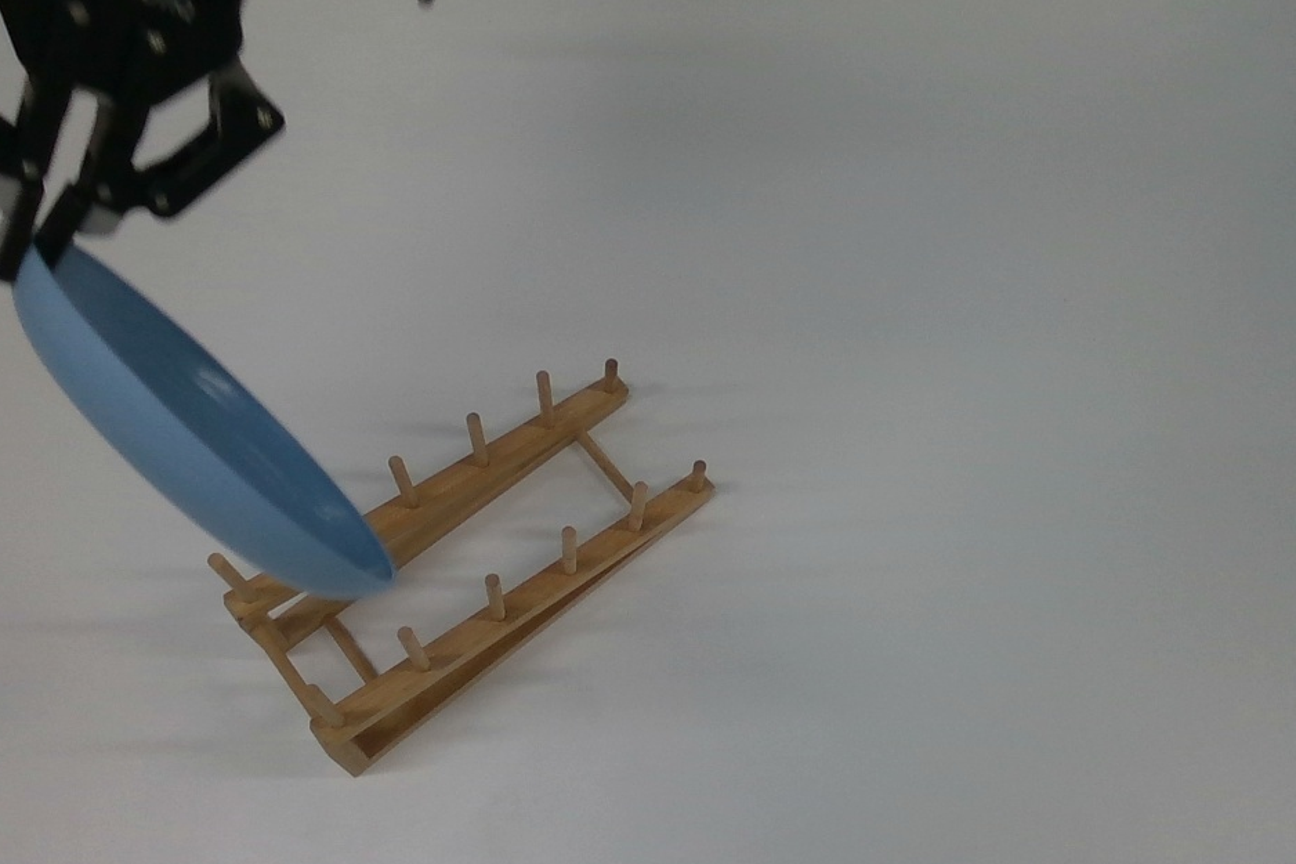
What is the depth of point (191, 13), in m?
0.415
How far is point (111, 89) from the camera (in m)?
0.414
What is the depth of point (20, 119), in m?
0.404
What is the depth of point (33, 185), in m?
0.415
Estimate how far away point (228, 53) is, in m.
0.426
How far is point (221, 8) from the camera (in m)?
0.419
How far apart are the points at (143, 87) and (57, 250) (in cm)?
6.6
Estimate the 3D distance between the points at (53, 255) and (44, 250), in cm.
0.6
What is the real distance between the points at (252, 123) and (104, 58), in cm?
5.2
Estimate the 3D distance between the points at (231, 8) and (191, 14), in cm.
1.3
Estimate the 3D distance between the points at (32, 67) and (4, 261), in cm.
6.8
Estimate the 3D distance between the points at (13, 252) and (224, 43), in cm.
10.2
